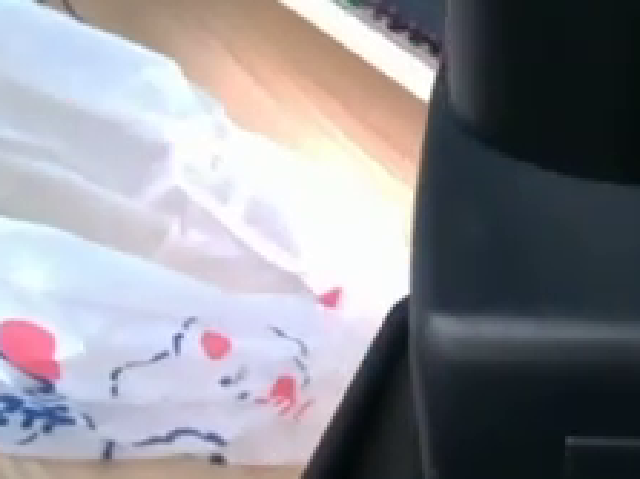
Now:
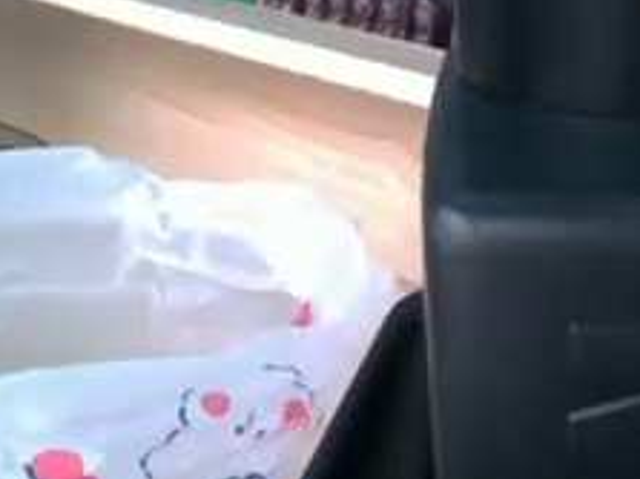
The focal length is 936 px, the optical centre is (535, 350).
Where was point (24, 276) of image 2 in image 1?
[53, 157]
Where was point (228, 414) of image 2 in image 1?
[221, 360]
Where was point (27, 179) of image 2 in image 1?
[101, 66]
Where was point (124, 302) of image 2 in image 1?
[142, 223]
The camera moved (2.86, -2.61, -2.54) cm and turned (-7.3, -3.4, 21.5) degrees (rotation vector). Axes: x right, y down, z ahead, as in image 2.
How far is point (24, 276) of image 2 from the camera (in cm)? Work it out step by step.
Match in image 1: (53, 157)
Lens distortion: small
Corrected for the turn = (53, 157) rotated by (7.3, 3.4, -21.5) degrees = (52, 221)
Disparity in y = 221 − 276 = -55 px
Pixels from centre = 221 − 350 = -129 px
Depth = (focal length × move down − pixels from centre × move ahead) ÷ disparity = (936 × (-2.61) − (-129) × (-2.54)) ÷ (-55) = (-2442.96 − 327.66) ÷ (-55) = -2770.62 ÷ (-55) = 50.4 cm
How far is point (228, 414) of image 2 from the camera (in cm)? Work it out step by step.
Match in image 1: (221, 360)
Lens distortion: small
Corrected for the turn = (221, 360) rotated by (7.3, 3.4, -21.5) degrees = (284, 346)
Disparity in y = 346 − 414 = -68 px
Pixels from centre = 346 − 350 = -4 px
Depth = (focal length × move down − pixels from centre × move ahead) ÷ disparity = (936 × (-2.61) − (-4) × (-2.54)) ÷ (-68) = (-2442.96 − 10.16) ÷ (-68) = -2453.12 ÷ (-68) = 36.1 cm
